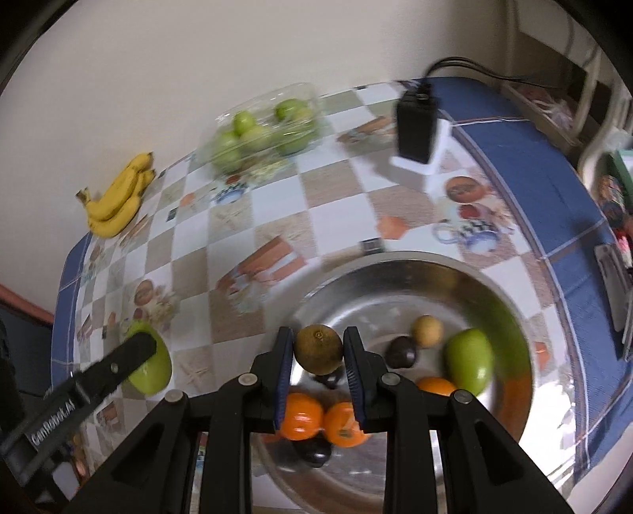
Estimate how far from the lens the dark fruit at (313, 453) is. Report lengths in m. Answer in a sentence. The distance between the lens and the dark fruit at (313, 453) is 0.149 m.
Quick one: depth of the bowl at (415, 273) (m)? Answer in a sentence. The distance from the camera to the bowl at (415, 273) is 0.183 m.
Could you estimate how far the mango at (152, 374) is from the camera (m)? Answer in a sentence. The camera depth at the mango at (152, 374) is 0.123 m.
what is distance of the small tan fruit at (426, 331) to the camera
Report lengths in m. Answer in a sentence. In this image, the depth of the small tan fruit at (426, 331) is roughly 0.165 m.
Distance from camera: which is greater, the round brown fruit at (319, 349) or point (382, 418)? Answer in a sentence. Between the round brown fruit at (319, 349) and point (382, 418), the more distant from the lens is the round brown fruit at (319, 349).
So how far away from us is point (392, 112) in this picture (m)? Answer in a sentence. The estimated depth of point (392, 112) from the camera is 0.295 m.
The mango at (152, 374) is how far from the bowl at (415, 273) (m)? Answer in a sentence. The mango at (152, 374) lies at a distance from the bowl at (415, 273) of about 0.208 m.
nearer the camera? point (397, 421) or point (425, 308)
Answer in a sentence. Of point (397, 421) and point (425, 308), nearest the camera position is point (397, 421).
